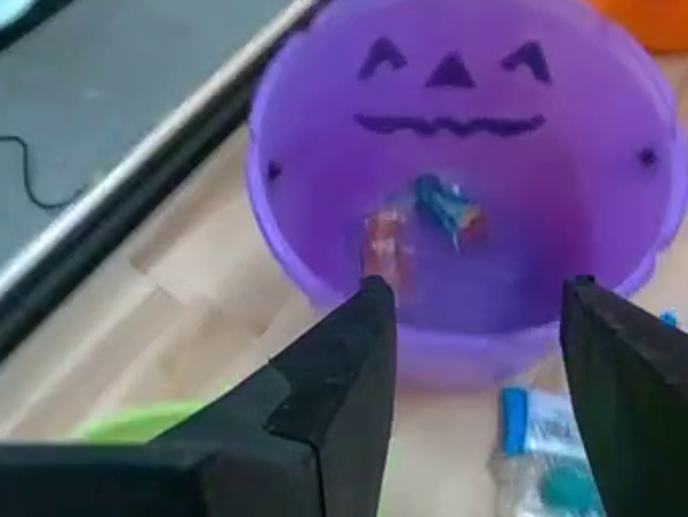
How far ahead along the tool axis is the purple bucket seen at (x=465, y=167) from the TCP (centimeters)? Return JSON.
Answer:
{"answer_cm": 27.5}
